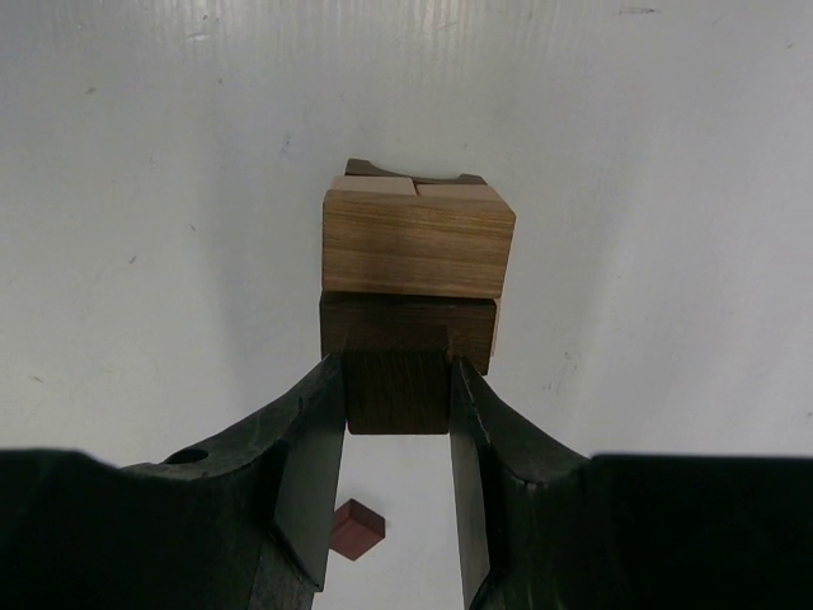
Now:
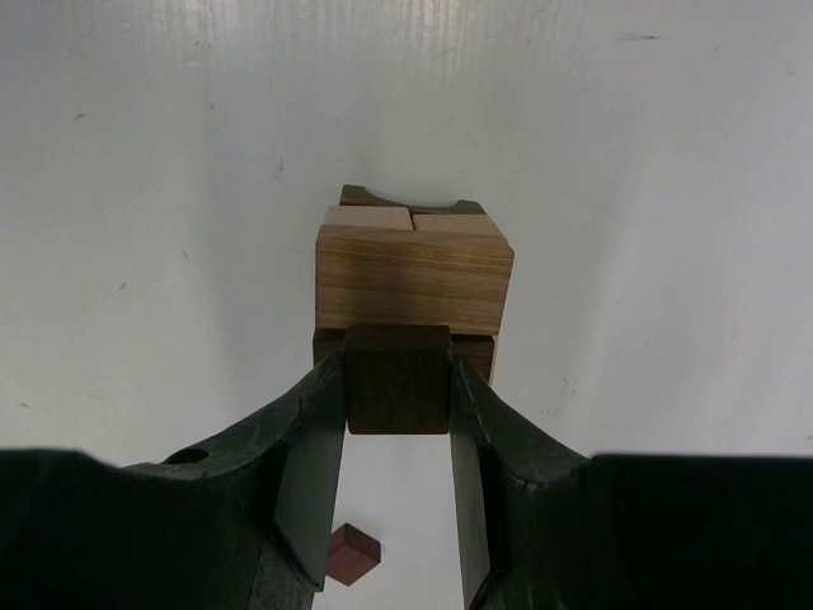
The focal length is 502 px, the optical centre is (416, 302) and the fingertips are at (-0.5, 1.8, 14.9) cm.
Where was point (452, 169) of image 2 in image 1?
[455, 143]
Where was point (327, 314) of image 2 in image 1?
[333, 276]
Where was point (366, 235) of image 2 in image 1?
[372, 199]
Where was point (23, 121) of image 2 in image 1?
[35, 95]
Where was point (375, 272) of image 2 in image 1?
[380, 235]
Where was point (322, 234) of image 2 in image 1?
[328, 197]
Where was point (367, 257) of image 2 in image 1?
[373, 219]
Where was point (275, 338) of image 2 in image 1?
[281, 313]
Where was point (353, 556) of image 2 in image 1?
[358, 531]
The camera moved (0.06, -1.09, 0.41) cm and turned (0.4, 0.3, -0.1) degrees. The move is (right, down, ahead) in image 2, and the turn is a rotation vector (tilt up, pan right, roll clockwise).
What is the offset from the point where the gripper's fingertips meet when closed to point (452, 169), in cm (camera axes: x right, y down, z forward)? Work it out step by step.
Match in image 1: (455, 143)
Lens distortion: small
With the camera's turn undone = (455, 143) rotated by (-0.4, -0.3, 0.1) degrees = (453, 147)
Parallax in y = 147 − 169 = -22 px
Pixels from centre = 147 − 302 = -155 px
Depth = (focal length × move down − pixels from centre × move ahead) ÷ parallax = (502 × (-1.09) − (-155) × 0.41) ÷ (-22) = (-547.18 − (-63.55)) ÷ (-22) = -483.63 ÷ (-22) = 22.0 cm
Right of the camera = (x − centre x) × depth ÷ focal length = (452 − 416) × 22.0 ÷ 502 = 1.6 cm
Down from the camera = (y − centre y) × depth ÷ focal length = (169 − 302) × 22.0 ÷ 502 = -5.8 cm
Offset = (right, down, depth) − fingertips = (1.6, -5.8, 22.0) − (-0.5, 1.8, 14.9) = (2.1, -7.6, 7.1) cm
Is that point where the fingertips would close? no
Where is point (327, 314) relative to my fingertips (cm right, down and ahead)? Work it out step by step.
Match in image 1: (333, 276)
Lens distortion: small
With the camera's turn undone = (333, 276) rotated by (-0.4, -0.3, 0.1) degrees = (330, 279)
Parallax in y = 279 − 314 = -35 px
Pixels from centre = 279 − 302 = -23 px
Depth = (focal length × move down − pixels from centre × move ahead) ÷ parallax = (502 × (-1.09) − (-23) × 0.41) ÷ (-35) = (-547.18 − (-9.43)) ÷ (-35) = -537.75 ÷ (-35) = 15.4 cm
Right of the camera = (x − centre x) × depth ÷ focal length = (327 − 416) × 15.4 ÷ 502 = -2.7 cm
Down from the camera = (y − centre y) × depth ÷ focal length = (314 − 302) × 15.4 ÷ 502 = 0.4 cm
Offset = (right, down, depth) − fingertips = (-2.7, 0.4, 15.4) − (-0.5, 1.8, 14.9) = (-2.2, -1.4, 0.5) cm
Is that point where the fingertips would close? maybe
